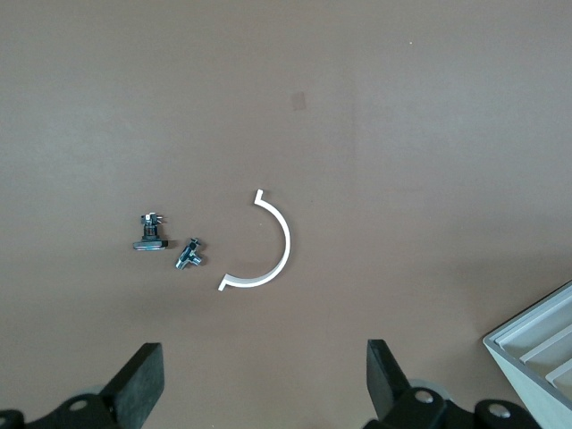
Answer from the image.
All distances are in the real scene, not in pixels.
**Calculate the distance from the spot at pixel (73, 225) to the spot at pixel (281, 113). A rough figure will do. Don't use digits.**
Forty-two centimetres.

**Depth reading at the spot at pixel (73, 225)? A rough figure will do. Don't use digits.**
Sixty-two centimetres.

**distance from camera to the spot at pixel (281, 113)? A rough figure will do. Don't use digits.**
Sixty centimetres.

